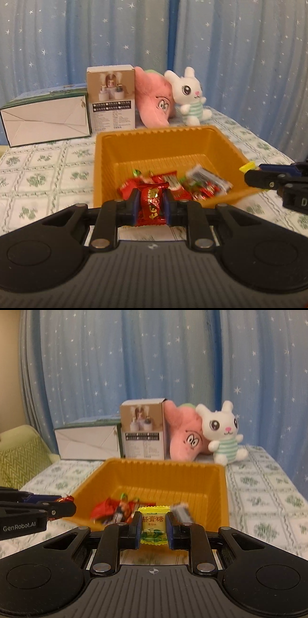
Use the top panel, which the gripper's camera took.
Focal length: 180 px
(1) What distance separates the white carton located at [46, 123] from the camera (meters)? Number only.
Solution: 0.420
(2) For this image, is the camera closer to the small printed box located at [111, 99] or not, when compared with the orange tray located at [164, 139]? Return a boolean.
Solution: False
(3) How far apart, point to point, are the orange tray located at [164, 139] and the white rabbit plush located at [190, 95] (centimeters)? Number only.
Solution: 20.8
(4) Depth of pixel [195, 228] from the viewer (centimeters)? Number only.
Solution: 7.2
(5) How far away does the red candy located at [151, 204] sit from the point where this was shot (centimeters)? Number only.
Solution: 13.9
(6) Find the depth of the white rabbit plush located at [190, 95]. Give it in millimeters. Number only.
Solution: 505
